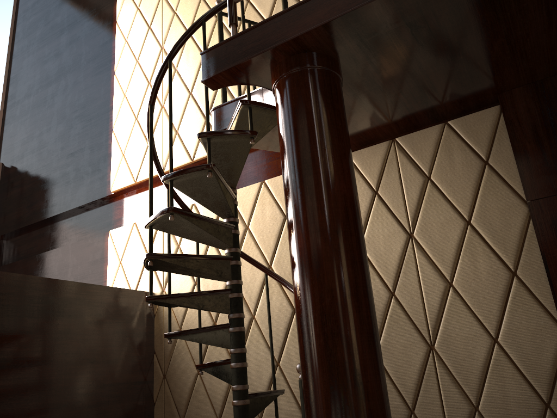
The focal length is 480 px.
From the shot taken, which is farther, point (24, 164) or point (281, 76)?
point (24, 164)

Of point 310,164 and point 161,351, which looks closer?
point 310,164

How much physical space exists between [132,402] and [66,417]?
1.59 ft

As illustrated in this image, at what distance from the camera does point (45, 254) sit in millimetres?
4353

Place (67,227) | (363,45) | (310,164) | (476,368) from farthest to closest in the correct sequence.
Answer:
(67,227) → (476,368) → (363,45) → (310,164)

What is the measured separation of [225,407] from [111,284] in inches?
55.6

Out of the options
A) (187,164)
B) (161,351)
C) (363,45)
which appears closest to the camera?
(363,45)

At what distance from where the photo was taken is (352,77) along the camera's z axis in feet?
7.53

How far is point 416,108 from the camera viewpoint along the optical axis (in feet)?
8.61

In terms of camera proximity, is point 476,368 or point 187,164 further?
point 187,164

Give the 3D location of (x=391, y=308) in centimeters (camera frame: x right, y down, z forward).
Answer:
(60, 53, 257)

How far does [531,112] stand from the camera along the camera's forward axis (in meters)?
2.44

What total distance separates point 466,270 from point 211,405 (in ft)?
5.73

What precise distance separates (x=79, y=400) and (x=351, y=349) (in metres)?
1.89

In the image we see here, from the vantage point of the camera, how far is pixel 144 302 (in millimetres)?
3399

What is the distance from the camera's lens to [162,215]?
2237 mm

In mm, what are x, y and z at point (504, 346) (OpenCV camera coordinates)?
(1054, 643, 2249)

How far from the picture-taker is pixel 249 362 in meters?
2.94

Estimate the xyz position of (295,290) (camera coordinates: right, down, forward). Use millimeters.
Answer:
(64, 317, 1869)

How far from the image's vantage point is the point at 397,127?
2.81m

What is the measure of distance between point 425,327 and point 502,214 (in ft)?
2.24

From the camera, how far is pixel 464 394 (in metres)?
2.29

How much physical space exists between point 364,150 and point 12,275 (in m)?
2.10
